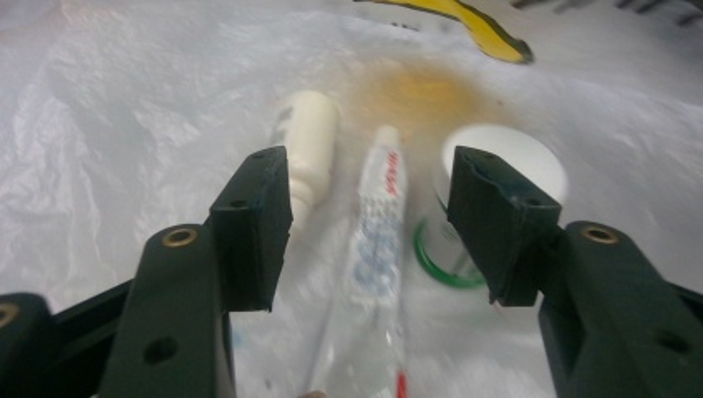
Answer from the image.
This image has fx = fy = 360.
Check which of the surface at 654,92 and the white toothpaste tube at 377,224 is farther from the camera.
The surface at 654,92 sits farther back.
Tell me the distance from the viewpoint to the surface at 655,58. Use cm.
The depth is 27.2 centimetres.
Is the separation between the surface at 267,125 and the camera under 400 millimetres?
Yes.
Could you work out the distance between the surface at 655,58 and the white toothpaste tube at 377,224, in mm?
My estimate is 281 millimetres.
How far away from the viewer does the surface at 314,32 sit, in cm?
Roughly 25.5 centimetres.
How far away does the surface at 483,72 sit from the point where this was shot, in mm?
Its depth is about 246 millimetres.
